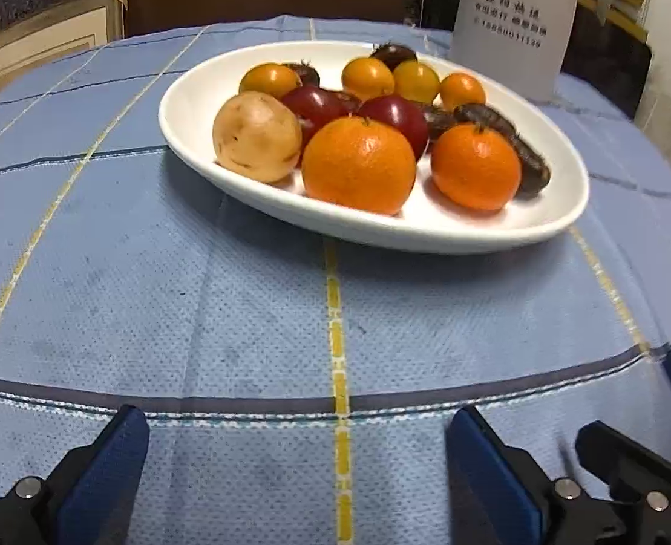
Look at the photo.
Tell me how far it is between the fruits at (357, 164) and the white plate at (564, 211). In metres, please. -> 0.103 metres or so.
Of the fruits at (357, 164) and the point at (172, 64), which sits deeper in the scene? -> The more distant is the point at (172, 64).
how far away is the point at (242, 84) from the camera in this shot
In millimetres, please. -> 198 millimetres, roughly.
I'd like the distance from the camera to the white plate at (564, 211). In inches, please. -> Approximately 6.0 inches.
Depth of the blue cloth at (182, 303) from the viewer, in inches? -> Depth: 5.3 inches.
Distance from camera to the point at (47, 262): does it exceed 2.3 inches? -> Yes
